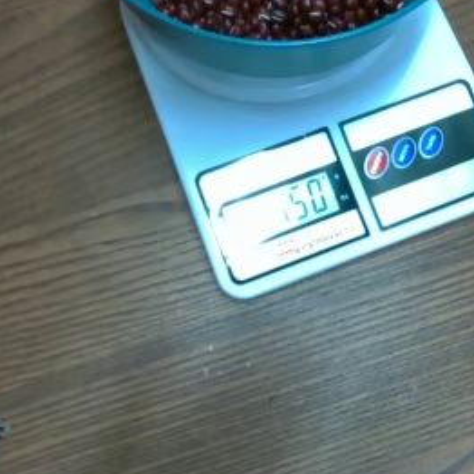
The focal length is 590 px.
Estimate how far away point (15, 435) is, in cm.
26.9
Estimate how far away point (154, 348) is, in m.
0.279
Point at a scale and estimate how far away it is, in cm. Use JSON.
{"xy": [342, 158], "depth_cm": 28.1}
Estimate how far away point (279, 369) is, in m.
0.277
